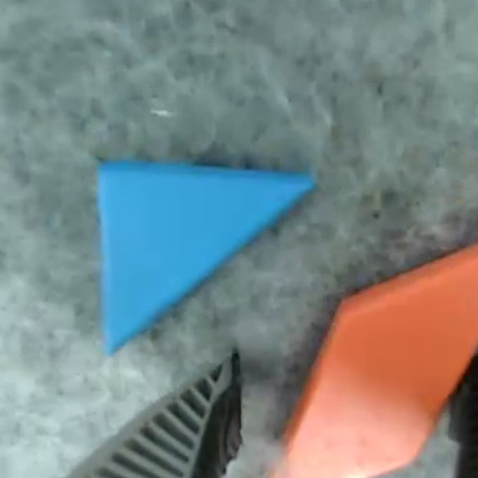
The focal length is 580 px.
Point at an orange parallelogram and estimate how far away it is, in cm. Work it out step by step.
Position in the image: (402, 339)
Opposite edges: (326, 336), (446, 401)
Size in the image = √((446 − 326)² + (401 − 336)²) = 136 px
Physical size ≈ 2.5 cm
Distance from the camera = focal length × physical size / size in the image = 580 × 2.5 / 136 = 10.7 cm
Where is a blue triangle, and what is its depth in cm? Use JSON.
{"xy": [173, 219], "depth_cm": 9.2}
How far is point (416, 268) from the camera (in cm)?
10.2
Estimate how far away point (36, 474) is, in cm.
12.5
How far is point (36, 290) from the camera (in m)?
0.11
